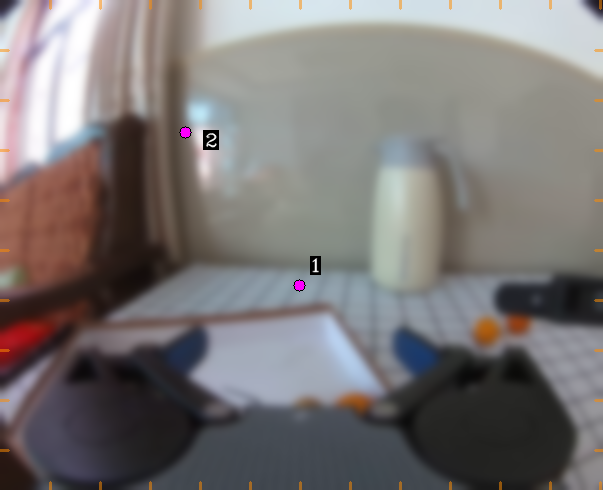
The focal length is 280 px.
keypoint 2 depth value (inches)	24
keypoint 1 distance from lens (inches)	21
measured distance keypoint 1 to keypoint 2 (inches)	19
